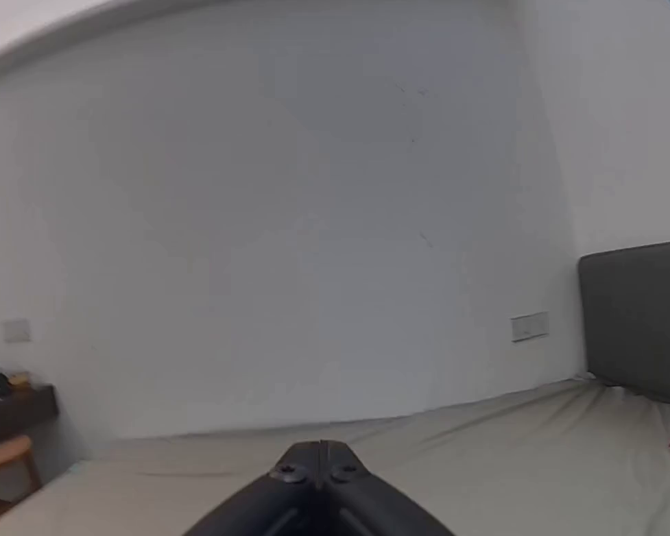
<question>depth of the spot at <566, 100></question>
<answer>4.5 ft</answer>
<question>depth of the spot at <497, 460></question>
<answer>3.0 ft</answer>
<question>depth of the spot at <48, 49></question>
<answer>4.6 ft</answer>
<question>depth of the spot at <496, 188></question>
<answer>4.8 ft</answer>
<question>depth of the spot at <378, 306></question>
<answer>4.7 ft</answer>
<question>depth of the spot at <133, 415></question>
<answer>4.5 ft</answer>
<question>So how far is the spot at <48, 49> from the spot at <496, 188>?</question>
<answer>7.2 ft</answer>
